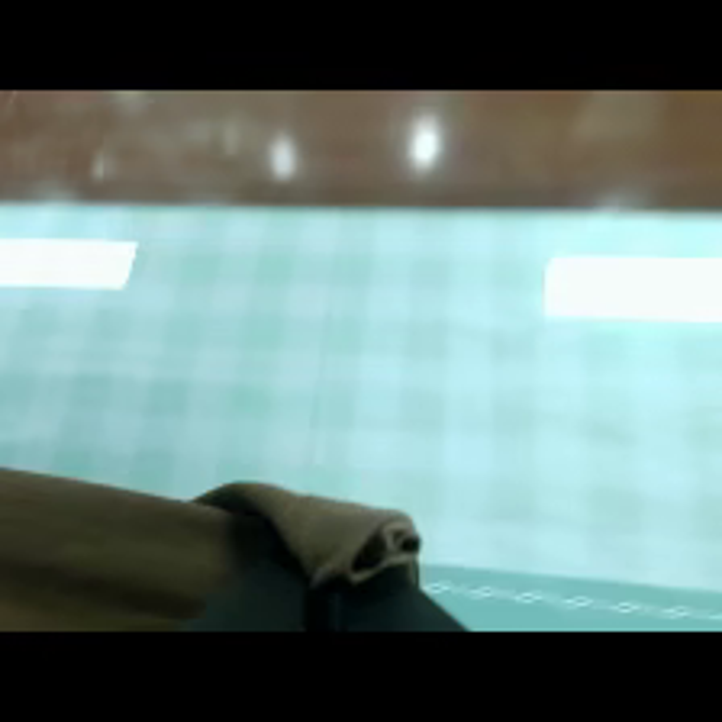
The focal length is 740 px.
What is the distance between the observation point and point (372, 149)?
81.6 centimetres

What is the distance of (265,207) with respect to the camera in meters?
0.80

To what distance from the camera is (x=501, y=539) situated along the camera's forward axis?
0.61 metres

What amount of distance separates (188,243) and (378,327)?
0.23m

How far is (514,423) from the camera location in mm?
654

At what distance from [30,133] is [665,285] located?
0.73 metres

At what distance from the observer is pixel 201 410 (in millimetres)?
699

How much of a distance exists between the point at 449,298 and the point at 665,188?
0.25 metres

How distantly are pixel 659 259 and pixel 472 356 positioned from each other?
209 millimetres

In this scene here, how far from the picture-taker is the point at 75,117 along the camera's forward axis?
0.89 meters

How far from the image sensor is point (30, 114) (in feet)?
2.95

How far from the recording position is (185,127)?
86.2cm

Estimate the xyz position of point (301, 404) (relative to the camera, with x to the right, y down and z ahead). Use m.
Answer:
(-0.011, 0.003, 0.689)

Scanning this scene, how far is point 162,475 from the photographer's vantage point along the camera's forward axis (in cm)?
67.3

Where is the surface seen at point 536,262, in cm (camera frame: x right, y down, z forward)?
(22.0, -13.7, 72.9)

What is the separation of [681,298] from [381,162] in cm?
33.5

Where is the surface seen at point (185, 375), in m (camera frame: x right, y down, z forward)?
(-0.125, -0.025, 0.718)

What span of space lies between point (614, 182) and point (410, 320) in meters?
0.26
